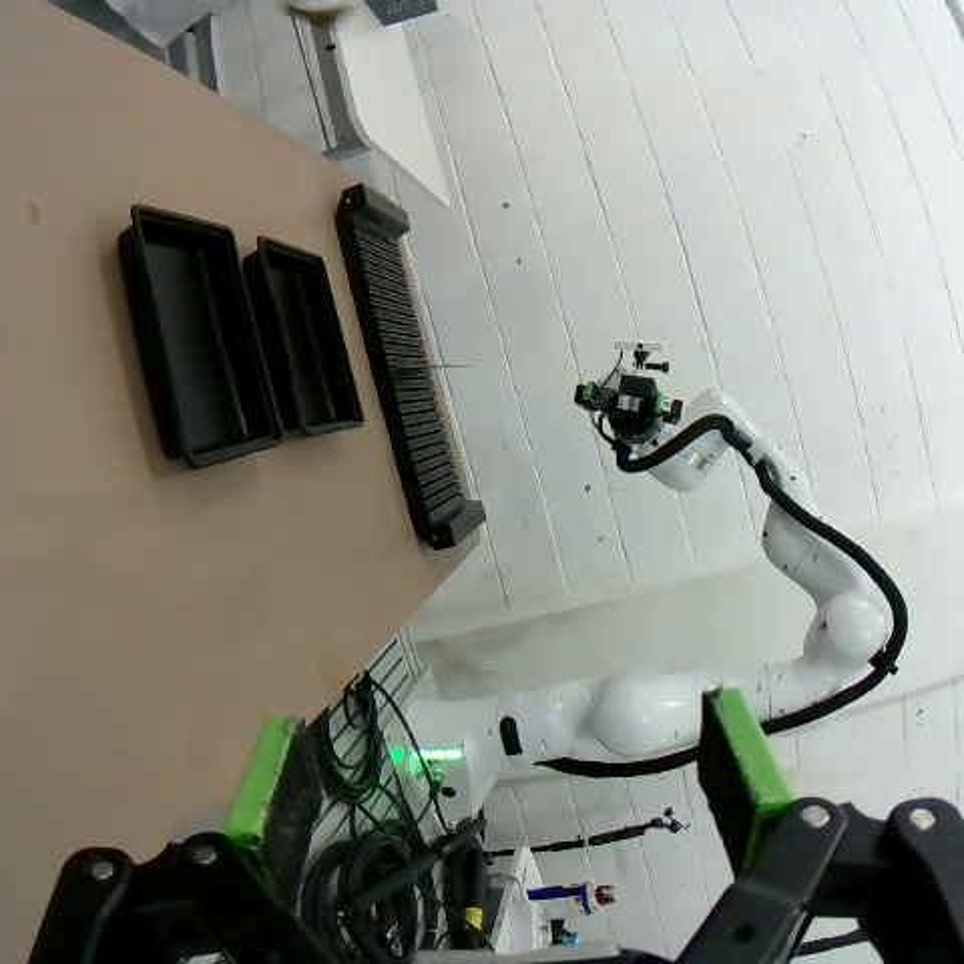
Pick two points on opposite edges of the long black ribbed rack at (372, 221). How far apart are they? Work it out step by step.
Physical size ~ 47.8 cm
Edge pixels: (360, 185), (454, 544)
Size in pixels = sqrt((454 - 360)**2 + (544 - 185)**2) = 371 px
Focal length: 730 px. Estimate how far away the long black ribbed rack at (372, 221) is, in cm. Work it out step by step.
Distance = focal length * physical size / size in pixels = 730 * 47.8 / 371 = 94.1 cm
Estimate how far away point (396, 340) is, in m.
0.93
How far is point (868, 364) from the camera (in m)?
1.90
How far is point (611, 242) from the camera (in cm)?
198.3
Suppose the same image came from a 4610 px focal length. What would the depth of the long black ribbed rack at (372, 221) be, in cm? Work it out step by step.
Distance = focal length * physical size / size in pixels = 4610 * 47.8 / 371 = 594.0 cm
